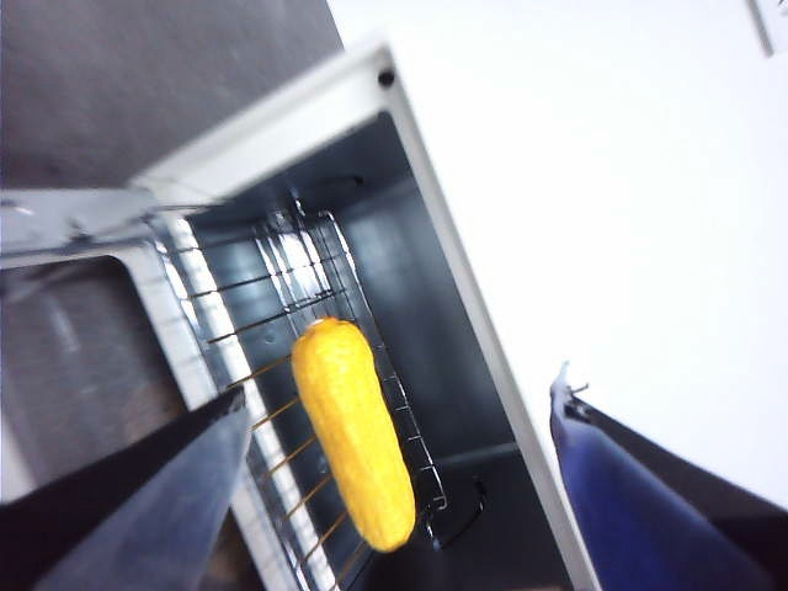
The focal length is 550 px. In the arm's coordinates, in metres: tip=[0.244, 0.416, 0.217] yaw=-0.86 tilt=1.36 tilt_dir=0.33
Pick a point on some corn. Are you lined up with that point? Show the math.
Corn: at (350, 432)
Where the gripper would land if lowered vertically: left of the picture
Error right in the picture ~ 0.116 m
Error up in the picture ~ 0.075 m
Picture right, in the arm's axes = (cos(yaw), sin(yaw)) = (cos(-0.86), sin(-0.86)) = (0.652, -0.758)
Picture up, in the arm's axes = (-sin(yaw), cos(yaw)) = (0.758, 0.652)
Move = error right * picture right + error up * picture up = 0.116 * (0.652, -0.758) + 0.075 * (0.758, 0.652) = (0.132, -0.039) m
Goal = tip + move = (0.244, 0.416) + (0.132, -0.039) = (0.376, 0.377) m
Distance to move = sqrt(0.132**2 + (-0.039)**2) = 0.138 m
Lined up (within 0.02 m)? 0.138 >= 0.02, so no
